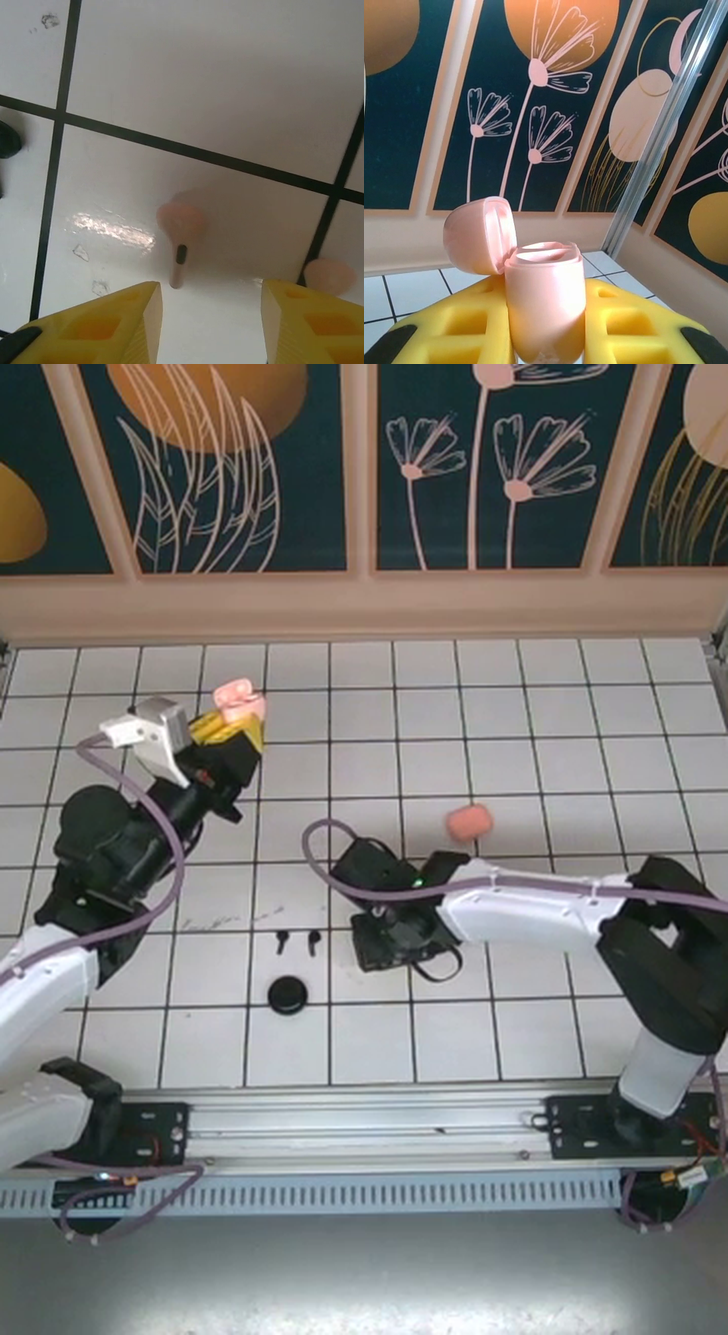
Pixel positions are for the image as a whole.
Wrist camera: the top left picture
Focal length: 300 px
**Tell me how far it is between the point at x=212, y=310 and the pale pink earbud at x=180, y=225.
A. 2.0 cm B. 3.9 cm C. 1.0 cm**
B. 3.9 cm

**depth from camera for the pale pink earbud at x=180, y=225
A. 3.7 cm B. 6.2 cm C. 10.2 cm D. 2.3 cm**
C. 10.2 cm

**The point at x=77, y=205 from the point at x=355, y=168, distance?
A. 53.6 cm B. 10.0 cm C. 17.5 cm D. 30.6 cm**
B. 10.0 cm

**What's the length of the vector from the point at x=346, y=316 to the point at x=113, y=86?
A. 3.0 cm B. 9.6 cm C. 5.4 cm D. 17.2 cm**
B. 9.6 cm

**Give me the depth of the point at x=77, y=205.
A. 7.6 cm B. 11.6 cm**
B. 11.6 cm

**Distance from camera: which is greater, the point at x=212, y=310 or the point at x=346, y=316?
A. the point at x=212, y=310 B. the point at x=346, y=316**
A. the point at x=212, y=310

